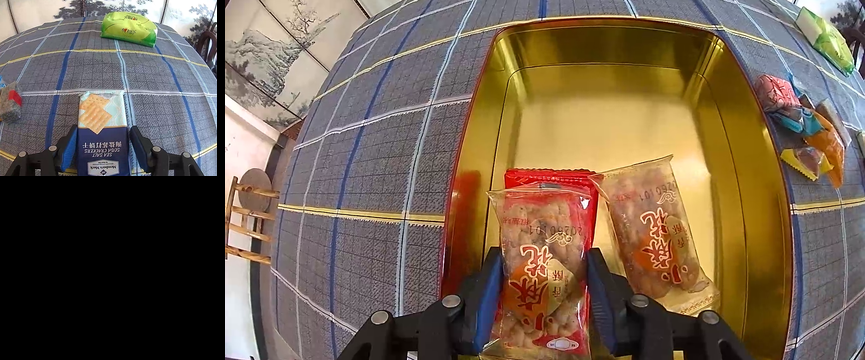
Question: In terms of distance to the camera, which is greater: point (27,145) or the counter at (165,78)?
Answer: That's the counter at (165,78).

Question: Tell me whether the blue soda cracker pack at (104,138) is closer to the camera than point (53,51). (Y/N)
Answer: Y

Question: Which object lies further away from the lens, point (81,166) or point (143,121)?
Answer: Point (143,121), it's more distant.

Question: depth of point (169,32)
Report lengths in mm.
Answer: Its depth is about 360 millimetres.

Question: Find the depth of point (128,26). Report lengths in mm.
Answer: Somewhere near 219 millimetres.

Question: Depth estimate for point (87,157), please. Report lengths in mm.
Answer: Its depth is about 88 millimetres.

Question: Let me check the distance from point (27,145) to the counter at (165,78). Report lengths in mm.
Answer: The distance is about 244 millimetres.

